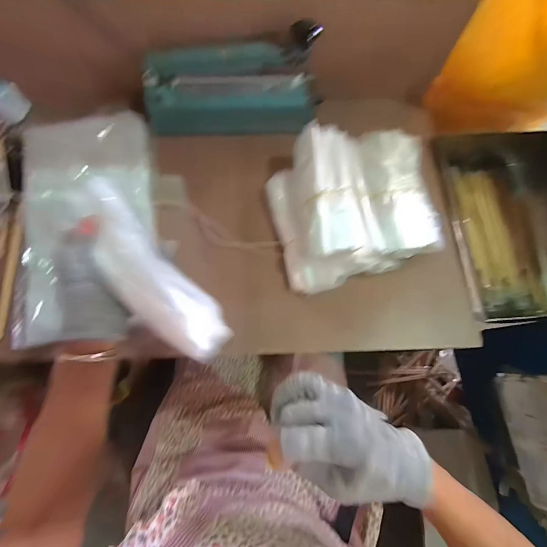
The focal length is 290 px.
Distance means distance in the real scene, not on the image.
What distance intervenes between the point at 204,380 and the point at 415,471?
381 mm

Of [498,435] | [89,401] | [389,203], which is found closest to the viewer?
[89,401]

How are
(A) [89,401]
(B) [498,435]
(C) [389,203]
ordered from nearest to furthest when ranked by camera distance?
(A) [89,401]
(C) [389,203]
(B) [498,435]

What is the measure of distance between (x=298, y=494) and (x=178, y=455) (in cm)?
19.7

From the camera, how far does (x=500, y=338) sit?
64.5cm

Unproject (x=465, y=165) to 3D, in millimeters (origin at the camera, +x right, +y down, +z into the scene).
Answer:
(439, -248, 664)

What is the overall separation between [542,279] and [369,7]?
1.993 ft

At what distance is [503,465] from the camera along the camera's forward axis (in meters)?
0.650

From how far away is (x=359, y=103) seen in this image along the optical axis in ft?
1.909

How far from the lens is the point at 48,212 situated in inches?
19.76

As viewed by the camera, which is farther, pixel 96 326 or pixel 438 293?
pixel 438 293

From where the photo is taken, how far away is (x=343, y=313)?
0.498 m

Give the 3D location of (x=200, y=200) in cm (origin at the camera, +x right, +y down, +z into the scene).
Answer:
(-13.2, -13.1, 52.3)

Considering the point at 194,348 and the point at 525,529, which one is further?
the point at 525,529

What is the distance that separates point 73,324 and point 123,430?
2.141ft

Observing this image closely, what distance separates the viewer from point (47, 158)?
51.2cm

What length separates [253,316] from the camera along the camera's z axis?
446 millimetres

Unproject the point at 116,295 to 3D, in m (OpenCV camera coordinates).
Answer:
(-0.154, 0.022, 0.286)

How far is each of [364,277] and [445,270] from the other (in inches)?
5.39

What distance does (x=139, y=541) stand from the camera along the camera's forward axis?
217 mm

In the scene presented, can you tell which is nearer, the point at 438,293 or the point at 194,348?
the point at 194,348

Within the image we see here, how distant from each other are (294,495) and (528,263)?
0.619 metres

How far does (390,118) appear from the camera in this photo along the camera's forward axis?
0.585m
